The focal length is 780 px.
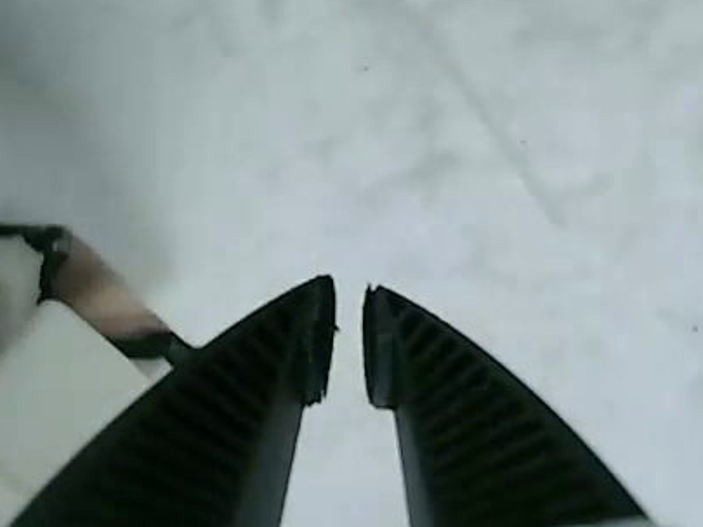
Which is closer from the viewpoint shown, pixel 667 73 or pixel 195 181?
pixel 667 73

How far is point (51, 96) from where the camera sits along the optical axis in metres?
0.202

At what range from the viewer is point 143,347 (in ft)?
0.800

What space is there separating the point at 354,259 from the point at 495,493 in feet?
0.395

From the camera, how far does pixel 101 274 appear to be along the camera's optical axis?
233 millimetres

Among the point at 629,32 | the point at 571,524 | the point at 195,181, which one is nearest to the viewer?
the point at 571,524

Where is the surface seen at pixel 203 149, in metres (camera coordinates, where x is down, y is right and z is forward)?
(-0.029, -0.037, 0.199)

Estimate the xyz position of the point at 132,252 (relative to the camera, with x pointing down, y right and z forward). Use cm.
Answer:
(-0.3, -6.2, 22.6)

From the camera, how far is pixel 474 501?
9.1 cm

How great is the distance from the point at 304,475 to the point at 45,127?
0.448 ft

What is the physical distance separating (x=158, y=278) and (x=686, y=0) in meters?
0.155

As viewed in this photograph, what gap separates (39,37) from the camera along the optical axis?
0.193 meters

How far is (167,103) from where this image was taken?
0.194m

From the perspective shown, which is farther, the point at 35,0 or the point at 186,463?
the point at 35,0

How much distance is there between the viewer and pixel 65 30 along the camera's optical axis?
0.623 ft

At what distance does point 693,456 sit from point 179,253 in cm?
15.5

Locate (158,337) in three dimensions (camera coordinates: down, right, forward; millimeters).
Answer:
(22, -58, 241)

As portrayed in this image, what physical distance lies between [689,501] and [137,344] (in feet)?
0.560

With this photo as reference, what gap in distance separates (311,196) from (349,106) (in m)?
0.028

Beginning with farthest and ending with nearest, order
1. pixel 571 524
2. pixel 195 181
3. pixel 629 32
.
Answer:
pixel 195 181 → pixel 629 32 → pixel 571 524

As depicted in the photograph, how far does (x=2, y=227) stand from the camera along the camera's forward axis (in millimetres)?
231

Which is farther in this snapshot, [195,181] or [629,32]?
[195,181]

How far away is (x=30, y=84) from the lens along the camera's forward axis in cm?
20.1
